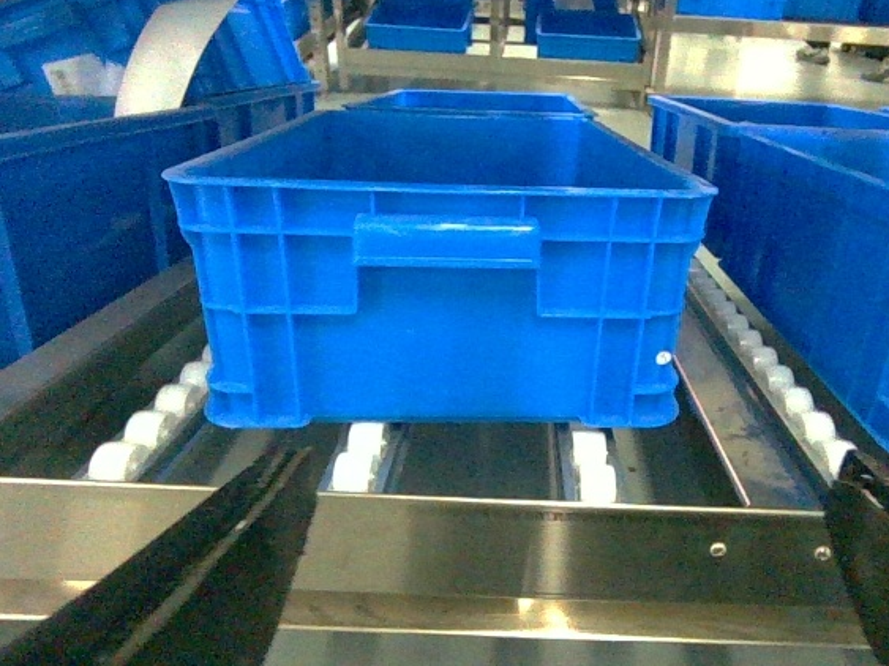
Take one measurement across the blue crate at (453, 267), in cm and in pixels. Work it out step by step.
Actual span ~ 29.0 cm
Endpoints: (196, 269), (688, 267)
Apparent span = sqrt((688 - 196)**2 + (269 - 267)**2) = 492 px
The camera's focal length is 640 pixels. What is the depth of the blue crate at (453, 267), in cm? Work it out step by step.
Depth = focal length * actual span / apparent span = 640 * 29.0 / 492 = 37.7 cm
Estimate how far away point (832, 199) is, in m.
0.49
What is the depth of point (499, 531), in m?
0.33
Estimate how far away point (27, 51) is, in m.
0.75
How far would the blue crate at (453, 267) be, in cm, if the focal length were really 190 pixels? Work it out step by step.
Depth = focal length * actual span / apparent span = 190 * 29.0 / 492 = 11.2 cm
